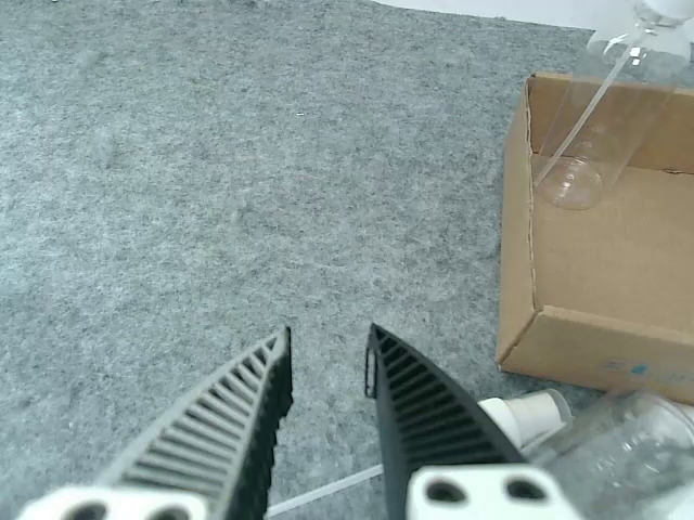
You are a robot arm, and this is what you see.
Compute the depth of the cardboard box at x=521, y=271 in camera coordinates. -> 240 mm.
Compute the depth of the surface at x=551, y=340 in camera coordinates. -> 216 mm.
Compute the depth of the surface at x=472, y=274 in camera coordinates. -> 289 mm.
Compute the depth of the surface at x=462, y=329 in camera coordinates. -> 268 mm.
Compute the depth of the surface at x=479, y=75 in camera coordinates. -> 396 mm.
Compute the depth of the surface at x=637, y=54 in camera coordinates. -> 248 mm.
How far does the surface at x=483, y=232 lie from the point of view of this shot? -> 307 mm.
